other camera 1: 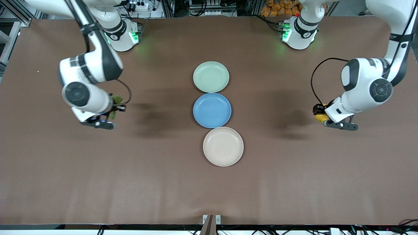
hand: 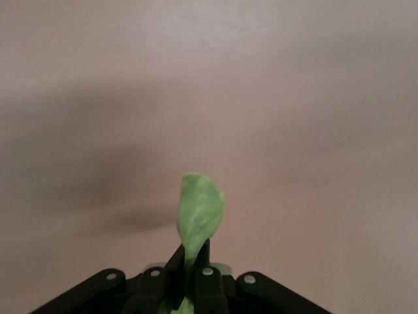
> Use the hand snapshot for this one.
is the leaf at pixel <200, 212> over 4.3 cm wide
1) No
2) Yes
1
